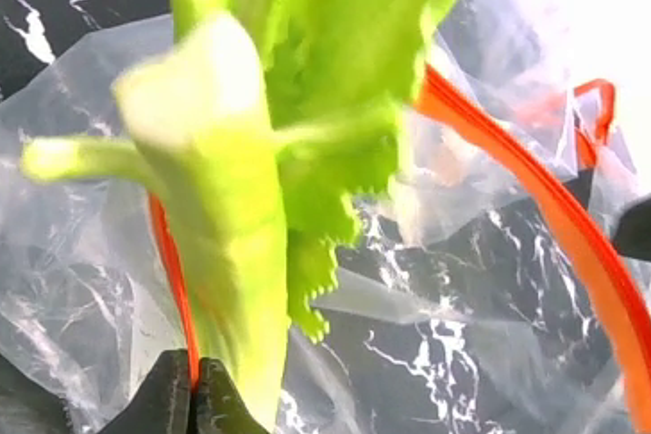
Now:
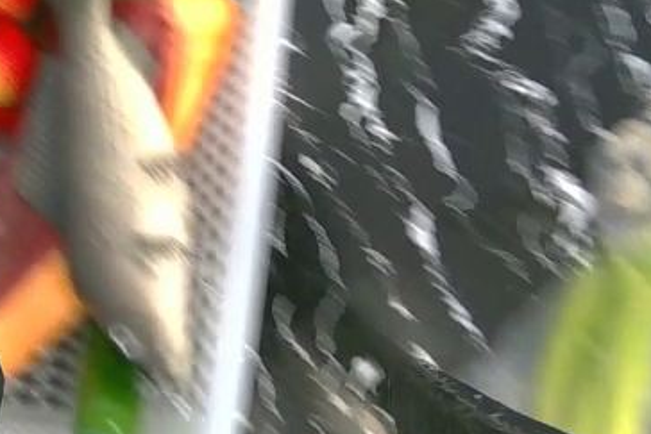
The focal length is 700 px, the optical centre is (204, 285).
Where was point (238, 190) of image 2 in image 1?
out of view
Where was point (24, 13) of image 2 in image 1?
out of view
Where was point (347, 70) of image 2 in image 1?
out of view
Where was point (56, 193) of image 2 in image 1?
out of view
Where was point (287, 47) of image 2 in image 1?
out of view
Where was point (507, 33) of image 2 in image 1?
out of view
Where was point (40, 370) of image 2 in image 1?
out of view
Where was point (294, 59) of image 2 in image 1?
out of view
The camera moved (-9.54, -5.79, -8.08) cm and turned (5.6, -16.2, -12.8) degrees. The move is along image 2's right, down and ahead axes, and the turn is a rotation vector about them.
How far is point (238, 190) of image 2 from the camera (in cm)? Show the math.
In image 1: out of view, so can't triangulate
Depth ≈ 30.4 cm
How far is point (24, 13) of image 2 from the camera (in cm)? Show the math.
In image 1: out of view, so can't triangulate
Depth ≈ 32.0 cm
